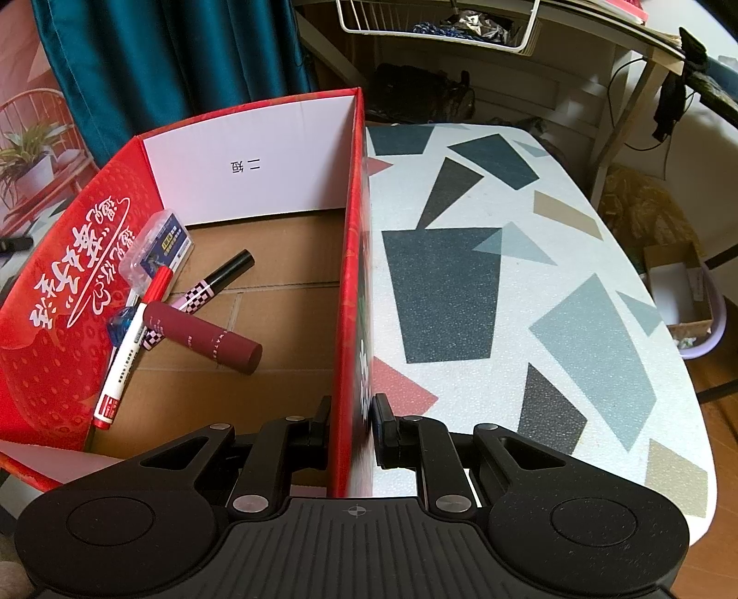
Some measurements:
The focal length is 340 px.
Tell me how far into the scene the blue label at <159, 246> sits, measured from the camera. ~26.8 centimetres
Seen from the camera, which is farther off, the black-capped checkered pen at <214, 281> or the maroon cylindrical tube at <202, 338>? the black-capped checkered pen
Say how much deeper the red-capped white marker at <131, 341> sits than the surface at <597, 454>. ~4.9 centimetres
